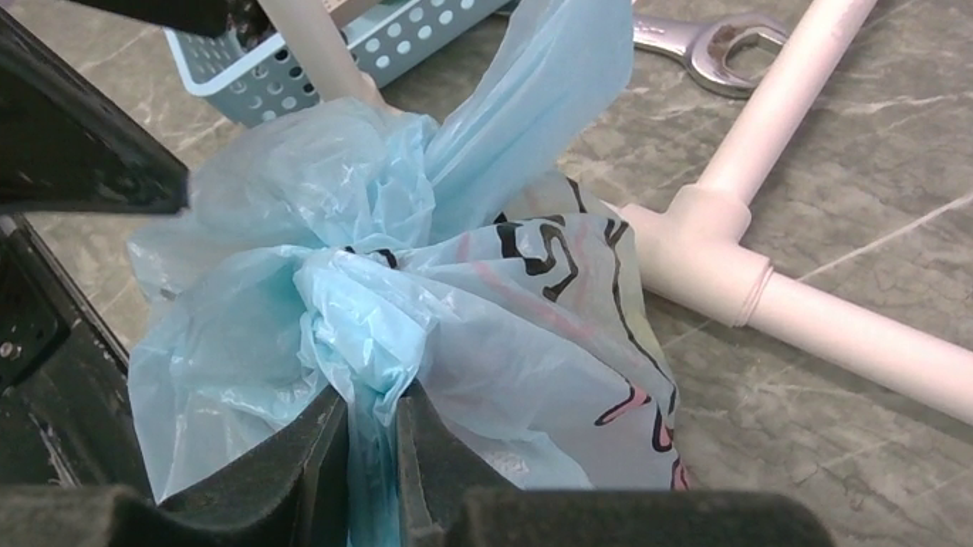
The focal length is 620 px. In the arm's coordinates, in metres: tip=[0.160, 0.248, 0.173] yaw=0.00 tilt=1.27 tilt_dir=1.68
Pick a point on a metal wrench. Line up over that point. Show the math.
Metal wrench: at (710, 43)
Spot straight below the gripper: (375, 390)
Gap right in the picture ≈ 0.127 m
Gap up in the picture ≈ 0.215 m
Picture right, in the arm's axes = (cos(yaw), sin(yaw)) = (cos(0.00), sin(0.00)) = (1.000, 0.000)
Picture up, in the arm's axes = (-sin(yaw), cos(yaw)) = (0.000, 1.000)
Move = gap right × picture right + gap up × picture up = 0.127 × (1.000, 0.000) + 0.215 × (0.000, 1.000) = (0.127, 0.215) m
Target = tip + move = (0.160, 0.248) + (0.127, 0.215) = (0.287, 0.463) m
Length of the move = √(0.127² + 0.215²) = 0.250 m
Already lined up (within 0.02 m)? 0.250 ≥ 0.02, so no
